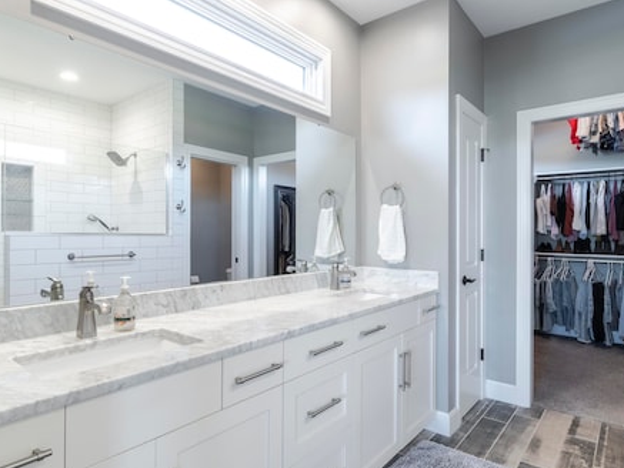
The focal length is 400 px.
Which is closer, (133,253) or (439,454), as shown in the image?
(133,253)

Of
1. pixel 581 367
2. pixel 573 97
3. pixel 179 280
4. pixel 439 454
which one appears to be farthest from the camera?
pixel 581 367

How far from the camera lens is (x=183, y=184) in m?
1.79

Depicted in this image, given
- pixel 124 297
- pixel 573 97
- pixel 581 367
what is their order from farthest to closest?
pixel 581 367, pixel 573 97, pixel 124 297

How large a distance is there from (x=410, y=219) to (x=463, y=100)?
84 cm

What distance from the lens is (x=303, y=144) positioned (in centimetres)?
239

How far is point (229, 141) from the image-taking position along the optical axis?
1.98 metres

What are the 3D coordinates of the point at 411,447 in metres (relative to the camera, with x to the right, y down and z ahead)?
(0.58, 1.23, 2.30)

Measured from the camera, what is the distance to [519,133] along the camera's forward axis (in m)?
2.88

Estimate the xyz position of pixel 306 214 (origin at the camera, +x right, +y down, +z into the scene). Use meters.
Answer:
(-0.04, -0.12, 2.46)

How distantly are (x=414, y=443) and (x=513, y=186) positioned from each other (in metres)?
1.87

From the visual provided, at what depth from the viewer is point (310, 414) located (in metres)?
1.51

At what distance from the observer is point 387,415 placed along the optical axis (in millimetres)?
1999

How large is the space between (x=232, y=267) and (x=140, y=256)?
1.64 feet

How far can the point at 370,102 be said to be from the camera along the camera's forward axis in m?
2.80

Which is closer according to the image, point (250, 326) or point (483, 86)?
point (250, 326)

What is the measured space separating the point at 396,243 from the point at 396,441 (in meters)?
1.15

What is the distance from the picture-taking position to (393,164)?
8.79 ft

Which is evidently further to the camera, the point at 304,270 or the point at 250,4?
the point at 304,270

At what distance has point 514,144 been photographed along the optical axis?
2.90 m

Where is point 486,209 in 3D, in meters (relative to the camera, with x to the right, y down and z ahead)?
(1.30, -0.19, 3.00)

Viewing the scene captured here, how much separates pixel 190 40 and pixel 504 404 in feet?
10.1

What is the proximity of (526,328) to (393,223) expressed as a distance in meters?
1.25
